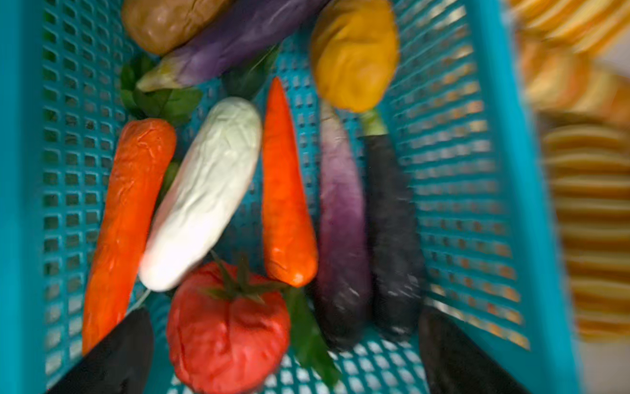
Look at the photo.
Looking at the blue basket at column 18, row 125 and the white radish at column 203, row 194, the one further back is the white radish.
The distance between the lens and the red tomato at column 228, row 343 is 18.4 cm.
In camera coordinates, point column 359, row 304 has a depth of 22.8 cm.
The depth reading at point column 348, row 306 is 22.7 cm.
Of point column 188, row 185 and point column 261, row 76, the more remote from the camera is point column 261, row 76.
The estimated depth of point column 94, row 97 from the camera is 18.9 cm.
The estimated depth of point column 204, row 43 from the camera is 21.2 cm.
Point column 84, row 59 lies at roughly 18.0 cm from the camera.
